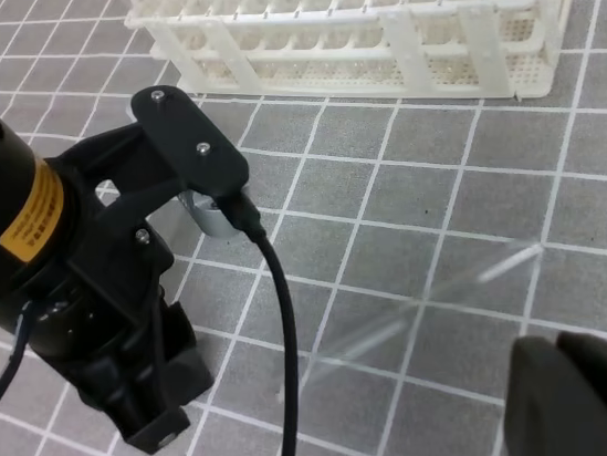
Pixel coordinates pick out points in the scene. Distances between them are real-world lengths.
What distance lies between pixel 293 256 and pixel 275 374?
0.219 feet

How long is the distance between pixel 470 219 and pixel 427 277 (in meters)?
0.037

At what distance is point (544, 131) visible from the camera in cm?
34.7

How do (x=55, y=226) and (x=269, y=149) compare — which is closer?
(x=55, y=226)

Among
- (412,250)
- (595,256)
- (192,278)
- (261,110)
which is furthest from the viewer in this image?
(261,110)

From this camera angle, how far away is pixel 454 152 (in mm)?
361

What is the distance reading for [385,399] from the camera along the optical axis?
310mm

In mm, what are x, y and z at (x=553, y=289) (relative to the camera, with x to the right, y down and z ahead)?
(113, 28, 306)

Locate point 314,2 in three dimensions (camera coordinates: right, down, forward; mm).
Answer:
(6, -120, 366)

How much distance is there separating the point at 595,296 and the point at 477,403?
0.230 ft

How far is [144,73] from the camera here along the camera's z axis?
496 millimetres

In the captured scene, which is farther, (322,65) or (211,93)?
(211,93)

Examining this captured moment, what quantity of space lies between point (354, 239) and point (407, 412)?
3.81 inches

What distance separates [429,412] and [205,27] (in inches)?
9.74

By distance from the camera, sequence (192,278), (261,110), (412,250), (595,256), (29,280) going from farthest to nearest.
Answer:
1. (261,110)
2. (192,278)
3. (412,250)
4. (595,256)
5. (29,280)

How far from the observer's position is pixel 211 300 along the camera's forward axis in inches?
14.77

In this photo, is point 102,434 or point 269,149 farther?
point 269,149

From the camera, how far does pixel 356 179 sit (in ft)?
1.237

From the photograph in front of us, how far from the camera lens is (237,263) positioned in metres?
0.380

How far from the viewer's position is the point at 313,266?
1.183 ft

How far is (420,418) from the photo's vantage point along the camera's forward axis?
0.985ft

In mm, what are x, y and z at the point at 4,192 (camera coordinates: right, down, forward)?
(-95, -11, 216)

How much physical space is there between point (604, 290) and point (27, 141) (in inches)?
16.22
